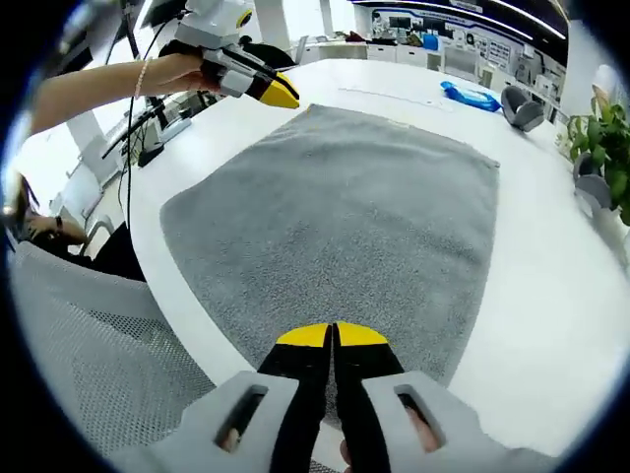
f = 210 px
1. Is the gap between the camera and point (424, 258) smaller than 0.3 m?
yep
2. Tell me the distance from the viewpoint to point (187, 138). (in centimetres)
41 cm
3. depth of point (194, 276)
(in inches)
7 in
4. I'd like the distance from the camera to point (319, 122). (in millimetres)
331 mm
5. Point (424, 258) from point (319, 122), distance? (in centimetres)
29 cm
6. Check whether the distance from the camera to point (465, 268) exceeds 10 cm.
yep
